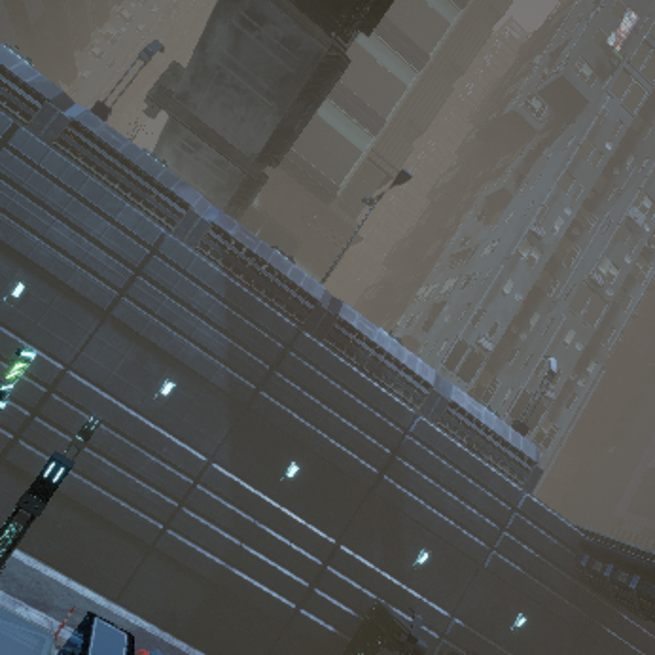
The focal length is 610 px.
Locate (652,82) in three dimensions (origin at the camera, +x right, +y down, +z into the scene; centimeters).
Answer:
(2413, -1812, 4734)

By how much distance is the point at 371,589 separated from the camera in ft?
76.8

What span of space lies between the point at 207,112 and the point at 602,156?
105 ft

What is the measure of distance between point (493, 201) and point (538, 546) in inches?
1392

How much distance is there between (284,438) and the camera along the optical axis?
22912 millimetres

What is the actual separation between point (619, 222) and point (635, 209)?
1.69 m

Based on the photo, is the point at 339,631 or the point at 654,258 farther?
the point at 654,258

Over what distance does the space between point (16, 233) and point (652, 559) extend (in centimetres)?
2655

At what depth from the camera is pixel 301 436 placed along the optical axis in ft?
75.2

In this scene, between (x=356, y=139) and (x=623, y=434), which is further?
(x=623, y=434)

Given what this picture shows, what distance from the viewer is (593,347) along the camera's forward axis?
46.1m

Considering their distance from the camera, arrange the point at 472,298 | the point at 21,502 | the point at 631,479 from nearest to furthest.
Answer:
the point at 21,502, the point at 472,298, the point at 631,479

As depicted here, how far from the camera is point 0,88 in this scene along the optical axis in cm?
2094

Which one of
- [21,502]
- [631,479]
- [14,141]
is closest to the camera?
[21,502]

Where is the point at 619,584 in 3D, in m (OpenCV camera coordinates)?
(11.54, 10.21, 23.88)

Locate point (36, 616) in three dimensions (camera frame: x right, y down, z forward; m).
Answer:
(-8.21, 8.17, 16.33)

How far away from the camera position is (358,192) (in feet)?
151

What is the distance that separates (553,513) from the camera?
2608 centimetres

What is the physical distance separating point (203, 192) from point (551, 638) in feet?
84.6

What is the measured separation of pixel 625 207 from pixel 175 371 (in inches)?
1487

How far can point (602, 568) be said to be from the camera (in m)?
24.7

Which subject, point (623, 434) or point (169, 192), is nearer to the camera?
point (169, 192)

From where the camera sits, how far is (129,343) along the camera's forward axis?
21.4 metres
